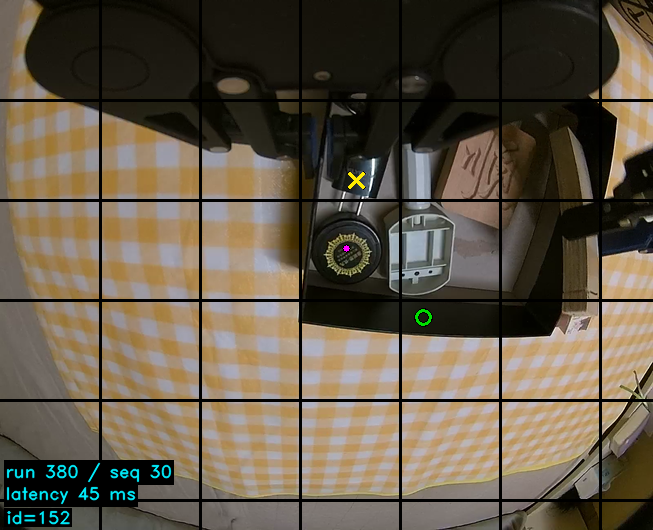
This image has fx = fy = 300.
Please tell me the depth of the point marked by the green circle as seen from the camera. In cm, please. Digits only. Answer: 20.0
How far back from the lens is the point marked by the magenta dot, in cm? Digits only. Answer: 21.0
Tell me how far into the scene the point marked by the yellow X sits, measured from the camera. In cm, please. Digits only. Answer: 19.0
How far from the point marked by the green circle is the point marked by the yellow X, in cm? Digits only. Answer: 10.4
